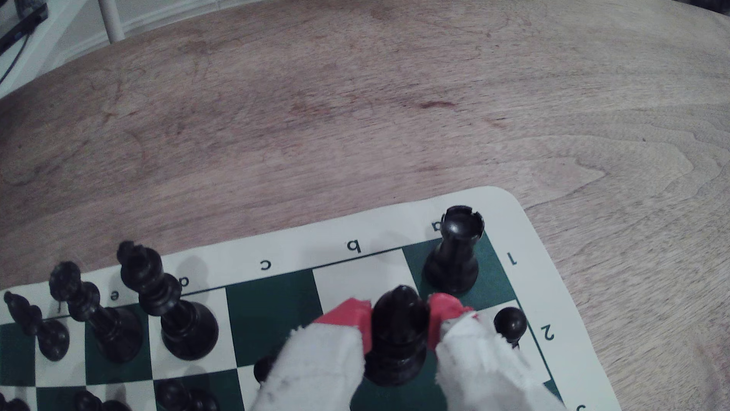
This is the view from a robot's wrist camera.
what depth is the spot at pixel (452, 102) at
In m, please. Close to 0.257 metres.
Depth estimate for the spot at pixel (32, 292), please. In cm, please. Estimated at 18.0 centimetres.
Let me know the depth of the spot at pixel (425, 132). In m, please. It's roughly 0.241 metres from the lens.
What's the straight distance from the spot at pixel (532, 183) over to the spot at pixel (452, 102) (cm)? They're about 6.9 centimetres apart.
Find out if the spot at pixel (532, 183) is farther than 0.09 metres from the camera Yep
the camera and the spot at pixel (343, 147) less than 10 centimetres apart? Nope
